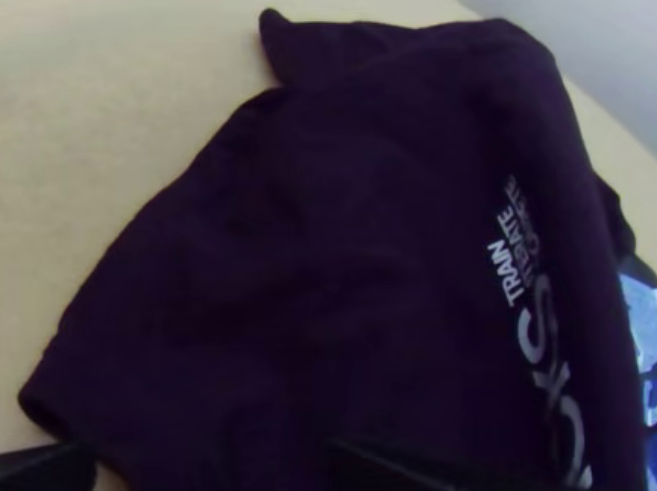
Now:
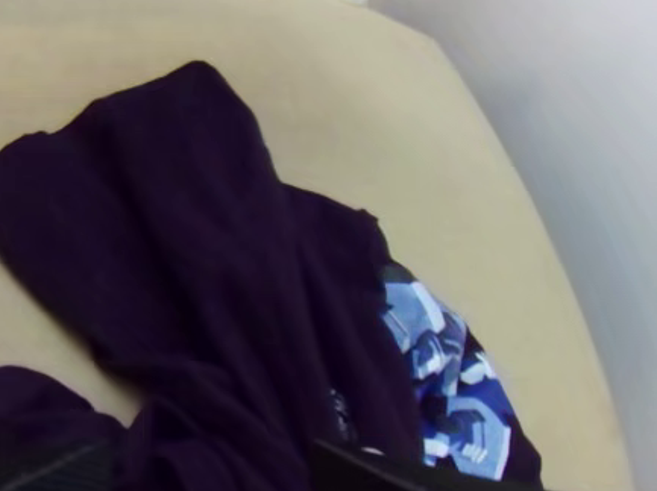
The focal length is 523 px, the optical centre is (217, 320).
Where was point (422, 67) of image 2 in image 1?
out of view
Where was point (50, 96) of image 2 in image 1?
out of view
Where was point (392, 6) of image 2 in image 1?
out of view
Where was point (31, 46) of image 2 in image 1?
out of view
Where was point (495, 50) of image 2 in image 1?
out of view
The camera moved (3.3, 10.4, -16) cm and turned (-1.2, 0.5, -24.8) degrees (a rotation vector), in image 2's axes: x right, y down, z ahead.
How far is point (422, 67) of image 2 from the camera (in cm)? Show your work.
Match in image 1: out of view, so can't triangulate
Depth ~ 57.8 cm
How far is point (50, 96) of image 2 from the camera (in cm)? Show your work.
Match in image 1: out of view, so can't triangulate
Depth ~ 31.6 cm
